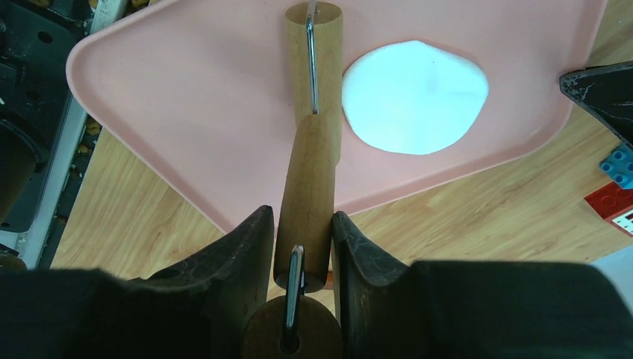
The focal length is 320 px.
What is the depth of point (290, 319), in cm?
8.7
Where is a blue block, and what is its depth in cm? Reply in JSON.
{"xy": [616, 164], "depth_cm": 31.7}
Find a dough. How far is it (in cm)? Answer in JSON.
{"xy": [414, 87], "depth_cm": 21.0}
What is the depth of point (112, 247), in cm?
31.3
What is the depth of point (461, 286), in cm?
3.3
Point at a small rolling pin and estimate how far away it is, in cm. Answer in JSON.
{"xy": [308, 192], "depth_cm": 13.6}
